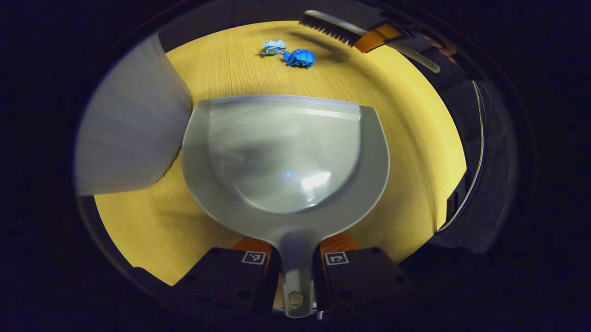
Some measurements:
measured depth of the crumpled dark blue paper: 154 mm
